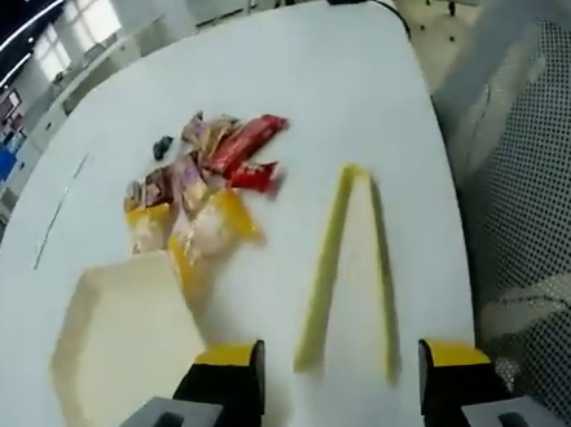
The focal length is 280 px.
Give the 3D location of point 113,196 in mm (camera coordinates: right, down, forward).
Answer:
(-225, -24, 302)

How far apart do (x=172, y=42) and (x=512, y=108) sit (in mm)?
4397

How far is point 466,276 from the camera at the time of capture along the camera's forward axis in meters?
0.135

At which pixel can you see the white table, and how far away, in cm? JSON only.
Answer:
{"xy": [329, 74], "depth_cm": 29.8}

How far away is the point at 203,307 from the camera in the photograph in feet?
0.589

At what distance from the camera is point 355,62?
11.85 inches

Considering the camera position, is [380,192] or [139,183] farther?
[139,183]

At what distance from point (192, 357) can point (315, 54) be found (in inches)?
15.00

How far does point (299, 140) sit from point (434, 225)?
0.139 meters

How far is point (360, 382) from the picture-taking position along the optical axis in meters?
0.124

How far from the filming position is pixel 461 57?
19.2 centimetres

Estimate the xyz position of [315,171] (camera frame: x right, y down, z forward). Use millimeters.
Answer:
(23, -34, 215)

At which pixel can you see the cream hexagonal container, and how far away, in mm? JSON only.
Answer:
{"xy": [117, 340], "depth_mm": 181}

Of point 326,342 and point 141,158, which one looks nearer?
point 326,342

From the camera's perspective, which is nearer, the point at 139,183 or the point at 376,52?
the point at 139,183

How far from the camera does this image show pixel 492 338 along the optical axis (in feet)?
0.415

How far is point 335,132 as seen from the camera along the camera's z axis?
9.23 inches

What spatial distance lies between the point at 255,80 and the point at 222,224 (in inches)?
9.28

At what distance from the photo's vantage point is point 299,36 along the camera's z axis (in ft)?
1.319
